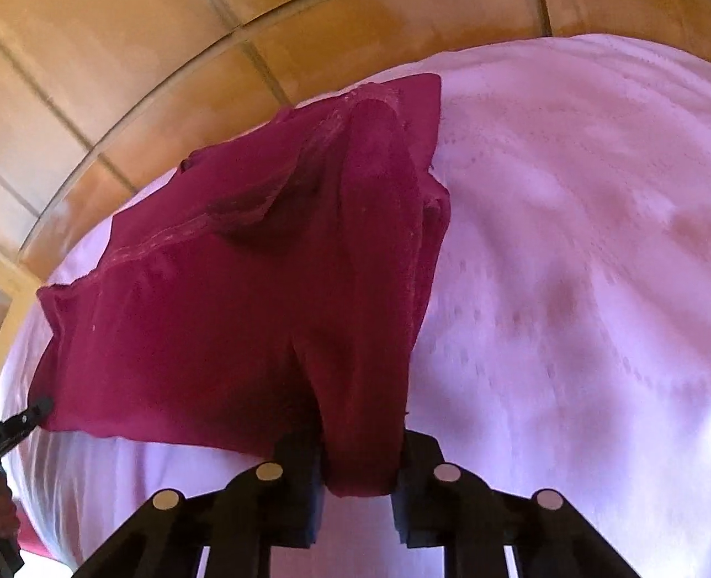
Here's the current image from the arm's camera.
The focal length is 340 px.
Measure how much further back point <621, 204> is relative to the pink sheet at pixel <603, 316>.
1.1in.

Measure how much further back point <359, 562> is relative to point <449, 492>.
1.6in.

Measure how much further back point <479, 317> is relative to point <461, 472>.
2.8in.

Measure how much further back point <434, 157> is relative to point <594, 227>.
2.8in.

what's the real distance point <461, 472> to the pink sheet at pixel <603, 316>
3.9in.

